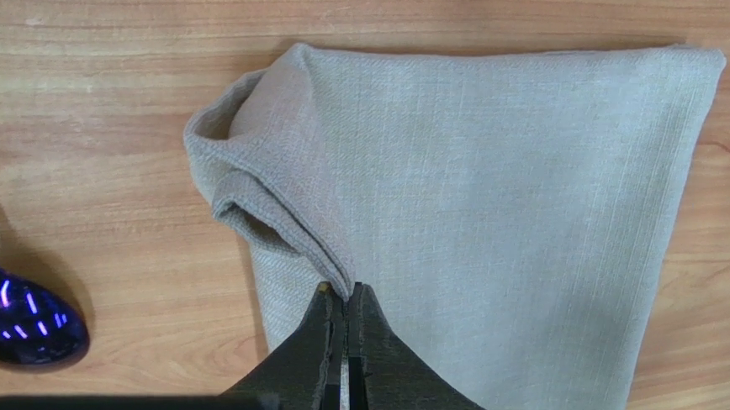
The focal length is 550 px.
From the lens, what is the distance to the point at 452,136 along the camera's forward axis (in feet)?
0.690

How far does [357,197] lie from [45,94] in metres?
0.111

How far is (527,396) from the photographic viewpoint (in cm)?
27.8

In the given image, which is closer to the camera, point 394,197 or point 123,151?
point 123,151

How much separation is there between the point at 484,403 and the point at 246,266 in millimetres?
145

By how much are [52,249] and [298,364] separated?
0.144 metres

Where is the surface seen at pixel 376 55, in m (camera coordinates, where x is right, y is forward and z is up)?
(0.004, 0.193, 0.052)

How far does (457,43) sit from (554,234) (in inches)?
3.85

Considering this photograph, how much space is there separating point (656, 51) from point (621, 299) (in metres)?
0.113

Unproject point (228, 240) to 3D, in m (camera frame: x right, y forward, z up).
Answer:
(-0.052, 0.207, -0.014)

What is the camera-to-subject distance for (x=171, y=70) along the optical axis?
179 millimetres

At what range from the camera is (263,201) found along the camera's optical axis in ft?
0.450

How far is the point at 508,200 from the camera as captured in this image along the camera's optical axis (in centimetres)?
23.0

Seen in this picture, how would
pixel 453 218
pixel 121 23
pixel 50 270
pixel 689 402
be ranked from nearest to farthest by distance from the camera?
pixel 121 23 < pixel 50 270 < pixel 453 218 < pixel 689 402

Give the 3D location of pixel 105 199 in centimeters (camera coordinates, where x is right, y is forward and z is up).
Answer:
(-9.1, 18.9, 0.2)

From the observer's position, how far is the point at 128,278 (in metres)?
0.202

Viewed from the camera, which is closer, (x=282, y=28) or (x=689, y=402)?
(x=282, y=28)

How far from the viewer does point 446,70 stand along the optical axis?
0.199 m

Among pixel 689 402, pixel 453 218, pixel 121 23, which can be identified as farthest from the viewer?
pixel 689 402

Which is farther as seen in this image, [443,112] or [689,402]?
[689,402]

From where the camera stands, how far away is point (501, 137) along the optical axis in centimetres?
21.6

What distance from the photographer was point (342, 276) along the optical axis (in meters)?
0.141
